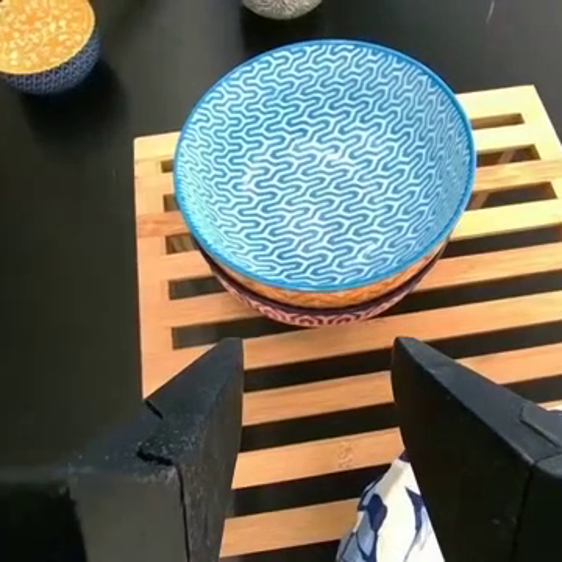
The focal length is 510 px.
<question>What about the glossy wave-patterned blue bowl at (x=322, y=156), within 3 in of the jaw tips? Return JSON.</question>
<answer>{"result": false}</answer>
